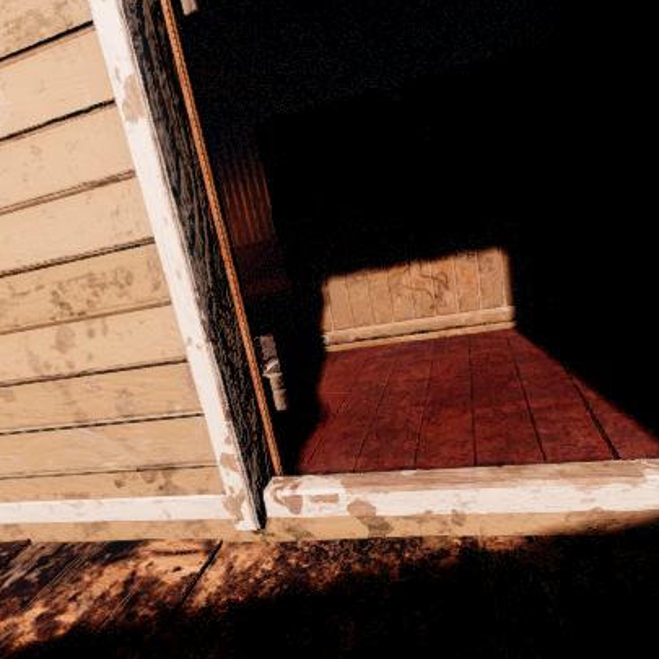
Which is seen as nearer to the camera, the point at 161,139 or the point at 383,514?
the point at 161,139

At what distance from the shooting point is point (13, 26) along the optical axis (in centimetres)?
172

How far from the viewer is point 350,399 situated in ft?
10.0

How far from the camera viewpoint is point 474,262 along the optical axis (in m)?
3.93

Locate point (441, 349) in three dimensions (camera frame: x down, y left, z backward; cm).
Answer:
(16, -79, -375)

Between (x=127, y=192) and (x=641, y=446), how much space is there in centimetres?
204

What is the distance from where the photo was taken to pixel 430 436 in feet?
7.74

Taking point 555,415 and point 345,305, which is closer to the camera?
point 555,415

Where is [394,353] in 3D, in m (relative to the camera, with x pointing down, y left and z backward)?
(0.20, -0.47, -3.86)

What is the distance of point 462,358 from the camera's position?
3.43 meters

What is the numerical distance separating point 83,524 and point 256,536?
84 cm

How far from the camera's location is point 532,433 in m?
2.21

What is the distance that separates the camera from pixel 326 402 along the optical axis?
3.08 metres

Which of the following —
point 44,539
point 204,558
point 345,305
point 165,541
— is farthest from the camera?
point 345,305

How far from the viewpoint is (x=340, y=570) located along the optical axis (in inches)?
67.0

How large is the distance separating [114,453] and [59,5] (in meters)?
1.54

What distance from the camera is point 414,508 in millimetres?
1784

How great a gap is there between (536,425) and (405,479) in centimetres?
78

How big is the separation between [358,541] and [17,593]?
138cm

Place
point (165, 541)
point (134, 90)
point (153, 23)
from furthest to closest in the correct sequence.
point (165, 541) → point (153, 23) → point (134, 90)

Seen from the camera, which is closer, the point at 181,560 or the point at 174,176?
the point at 174,176

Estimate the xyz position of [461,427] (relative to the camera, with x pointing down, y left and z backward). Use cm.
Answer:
(46, -60, -240)

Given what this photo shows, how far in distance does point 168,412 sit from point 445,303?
2627 millimetres
